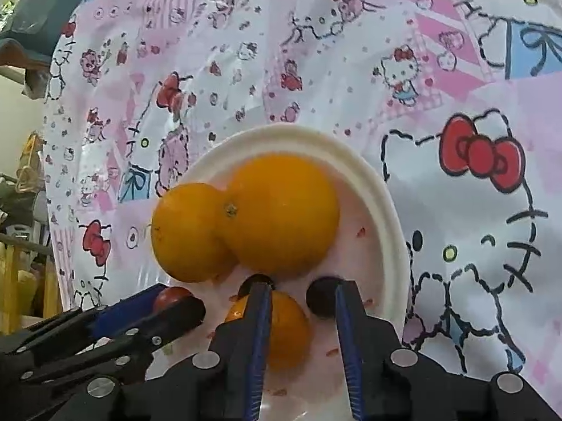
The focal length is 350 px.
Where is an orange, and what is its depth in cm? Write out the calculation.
Location: (282, 212)
Edge pixels: (270, 275), (290, 154)
Apparent span = √((290 - 270)² + (275 - 154)²) = 123 px
Physical span ≈ 6.2 cm
Distance = focal length × physical span / apparent span = 350 × 6.2 / 123 = 17.6 cm
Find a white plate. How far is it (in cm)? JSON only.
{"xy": [304, 403], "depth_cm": 16.5}
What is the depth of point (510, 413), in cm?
5.3
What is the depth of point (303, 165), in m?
0.176
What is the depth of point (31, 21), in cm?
34.2
